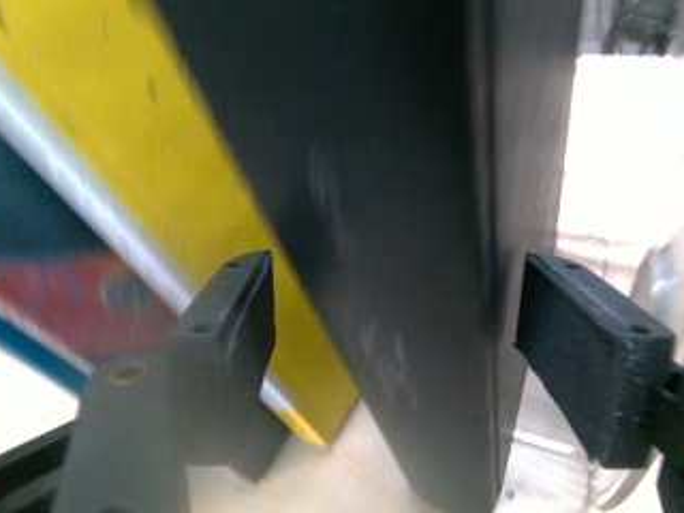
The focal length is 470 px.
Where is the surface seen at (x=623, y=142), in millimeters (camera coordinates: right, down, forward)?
(177, -72, 285)

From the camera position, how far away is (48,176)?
11.9 cm

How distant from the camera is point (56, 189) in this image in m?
0.123

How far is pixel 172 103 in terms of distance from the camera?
125mm

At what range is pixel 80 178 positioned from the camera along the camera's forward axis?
0.379 ft

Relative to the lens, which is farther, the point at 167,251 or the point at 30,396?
the point at 30,396

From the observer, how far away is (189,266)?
0.144 meters

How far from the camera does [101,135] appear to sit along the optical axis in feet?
0.373

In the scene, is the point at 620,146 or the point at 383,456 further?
the point at 620,146

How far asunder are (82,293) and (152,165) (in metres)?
0.044

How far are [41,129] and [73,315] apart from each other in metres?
0.056

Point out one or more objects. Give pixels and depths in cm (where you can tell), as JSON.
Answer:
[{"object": "black book", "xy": [385, 161]}, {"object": "yellow book", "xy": [172, 140], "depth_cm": 12.8}]

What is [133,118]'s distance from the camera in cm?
11.8

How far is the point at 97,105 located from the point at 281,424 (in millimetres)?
156

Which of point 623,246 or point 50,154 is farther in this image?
point 623,246

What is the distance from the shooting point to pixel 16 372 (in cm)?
28.3

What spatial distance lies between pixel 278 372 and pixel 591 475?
0.432 feet

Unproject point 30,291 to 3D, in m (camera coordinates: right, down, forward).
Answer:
(-0.083, 0.009, 0.125)
